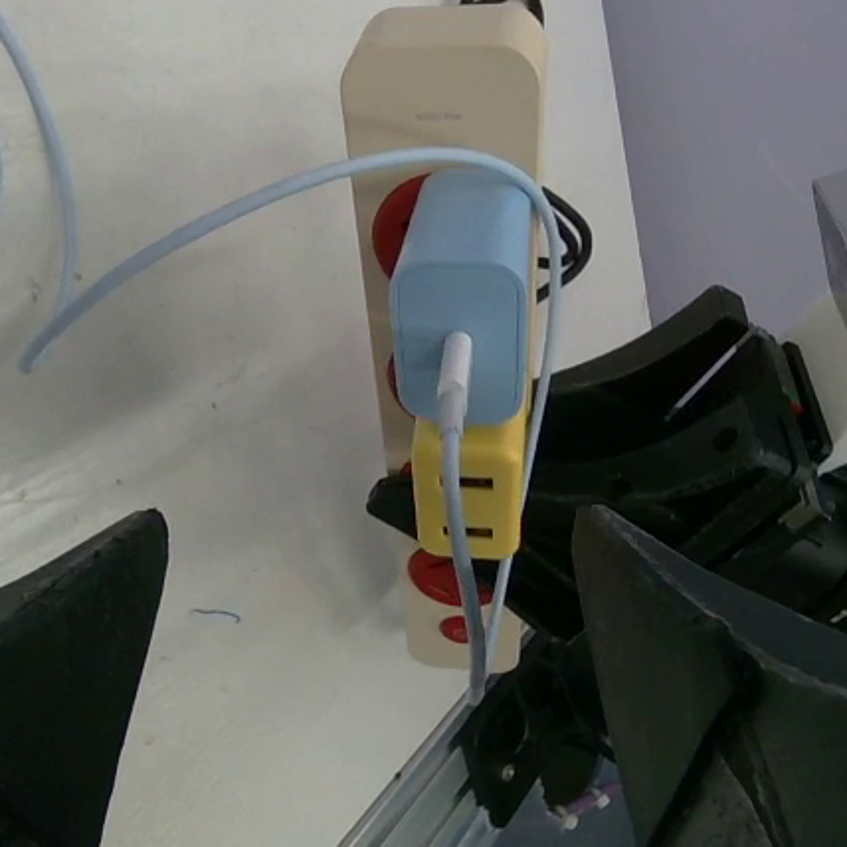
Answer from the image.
### Which way does the yellow plug have to go in the picture to reach the blue charger? Up or down?
up

### Tell me: does a rightward step of the gripper take it toward the blue charger?
yep

### which way sideways does the yellow plug need to go in the picture to line up with the gripper?
left

